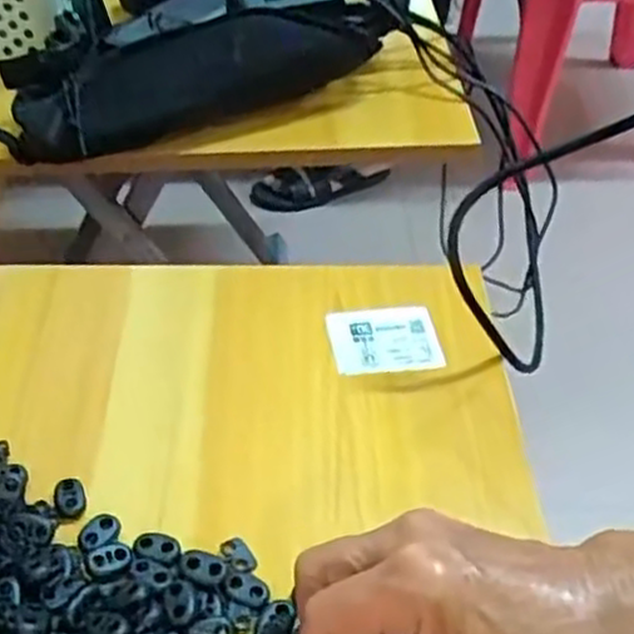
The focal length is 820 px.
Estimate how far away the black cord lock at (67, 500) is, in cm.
40.2
